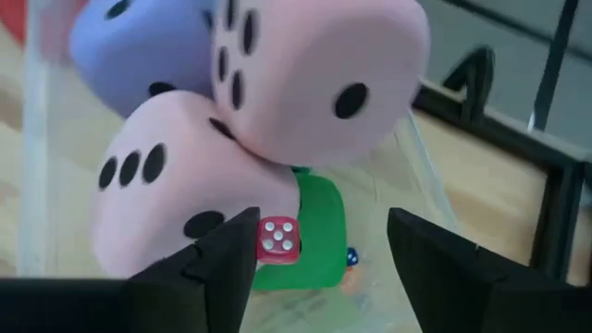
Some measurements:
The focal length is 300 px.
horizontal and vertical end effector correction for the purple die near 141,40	left by 9 centimeters, up by 6 centimeters
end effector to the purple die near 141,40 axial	7 centimeters
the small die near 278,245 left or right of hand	left
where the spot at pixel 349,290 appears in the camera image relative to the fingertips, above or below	below
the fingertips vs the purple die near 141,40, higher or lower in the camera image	lower
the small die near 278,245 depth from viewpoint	10 centimeters
